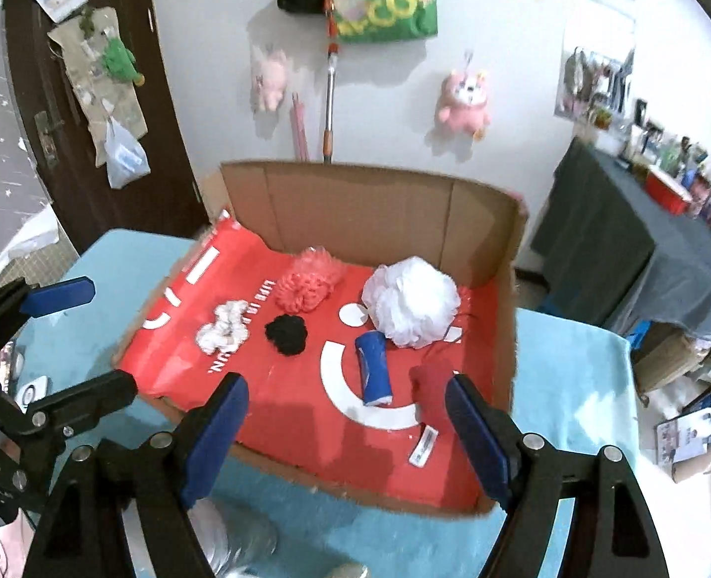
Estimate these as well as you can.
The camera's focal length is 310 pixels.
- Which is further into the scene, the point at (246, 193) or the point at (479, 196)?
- the point at (246, 193)
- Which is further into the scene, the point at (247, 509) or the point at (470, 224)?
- the point at (470, 224)
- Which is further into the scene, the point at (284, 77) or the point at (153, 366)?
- the point at (284, 77)
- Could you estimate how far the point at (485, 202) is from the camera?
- 0.278m
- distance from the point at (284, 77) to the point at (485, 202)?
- 1.097m
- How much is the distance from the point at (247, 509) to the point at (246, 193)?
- 0.353m
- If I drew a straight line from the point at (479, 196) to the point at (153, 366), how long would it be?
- 0.382m
